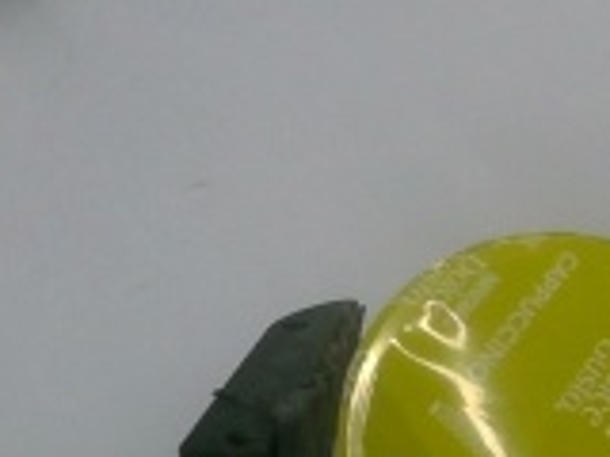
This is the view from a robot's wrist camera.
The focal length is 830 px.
### Estimate the distance between the camera and pixel (135, 9). In m, please. A rough figure will do. Leave out the unit.
0.20

### Pixel (131, 253) is how far from the camera? In m, please. A rough figure will do. Leave out the unit.
0.16

### Tell me the distance between the camera and pixel (577, 47). In m, please. A rough figure will do. Leave out the unit.
0.18

### How much is the distance from pixel (245, 424) to pixel (135, 9)? In m, please. A rough figure will do. Leave out the unit.
0.15

### Pixel (539, 13) is less than 0.4 m from camera, true?
Yep.

